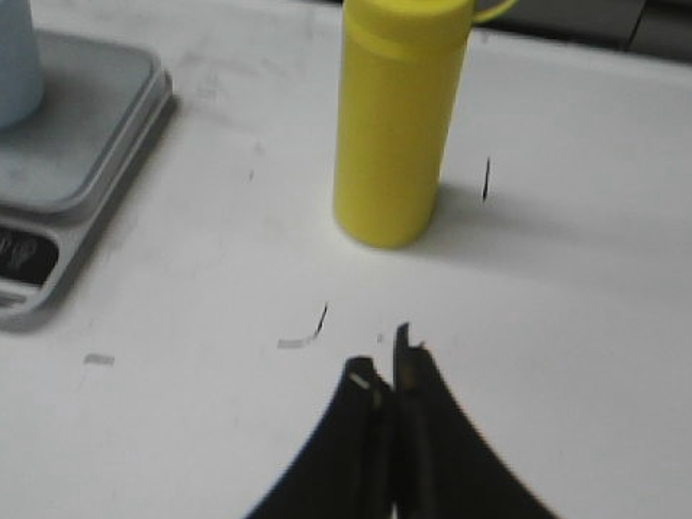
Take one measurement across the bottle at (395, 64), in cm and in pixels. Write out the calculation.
Actual span: about 6.0 cm
Edges: (342, 57), (459, 73)
Span in the image = sqrt((459 - 342)^2 + (73 - 57)^2) = 118 px
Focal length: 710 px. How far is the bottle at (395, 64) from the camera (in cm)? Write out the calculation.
Depth = focal length * actual span / span in the image = 710 * 6.0 / 118 = 36.1 cm
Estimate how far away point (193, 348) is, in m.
0.383
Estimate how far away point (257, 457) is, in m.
0.346
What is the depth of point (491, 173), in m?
0.493
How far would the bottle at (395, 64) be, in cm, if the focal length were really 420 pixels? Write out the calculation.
Depth = focal length * actual span / span in the image = 420 * 6.0 / 118 = 21.4 cm
